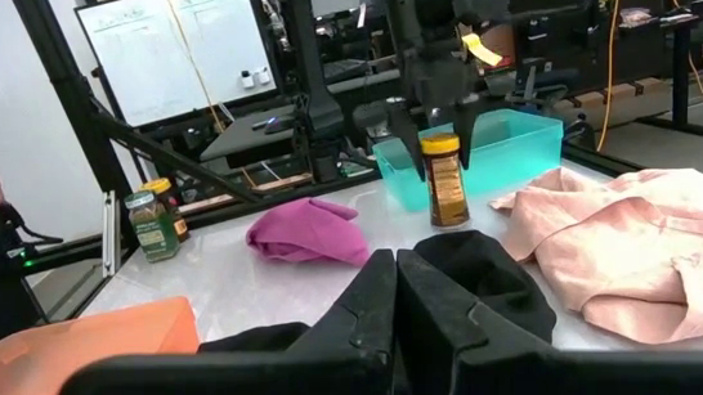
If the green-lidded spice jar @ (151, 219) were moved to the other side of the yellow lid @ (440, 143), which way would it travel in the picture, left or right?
Right
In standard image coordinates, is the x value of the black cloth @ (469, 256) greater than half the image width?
Yes
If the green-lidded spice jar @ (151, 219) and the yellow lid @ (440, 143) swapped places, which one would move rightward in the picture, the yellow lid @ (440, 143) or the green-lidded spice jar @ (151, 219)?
The green-lidded spice jar
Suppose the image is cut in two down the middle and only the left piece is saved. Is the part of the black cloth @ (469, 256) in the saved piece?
No
